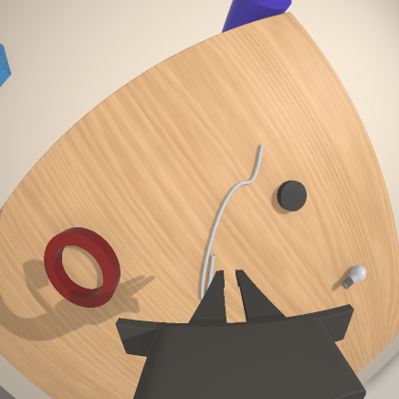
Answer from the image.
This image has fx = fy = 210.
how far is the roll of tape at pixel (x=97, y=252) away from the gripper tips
Around 16.4 centimeters.
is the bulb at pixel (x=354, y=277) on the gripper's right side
Yep.
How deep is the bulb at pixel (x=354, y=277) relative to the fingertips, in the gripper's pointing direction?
Around 11.9 centimeters.
